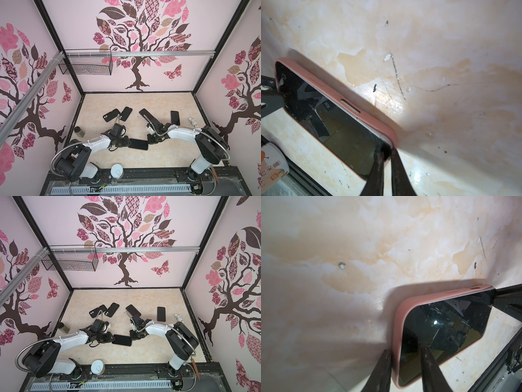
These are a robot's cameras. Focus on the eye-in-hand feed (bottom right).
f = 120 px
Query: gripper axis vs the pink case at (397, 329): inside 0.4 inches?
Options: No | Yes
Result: No
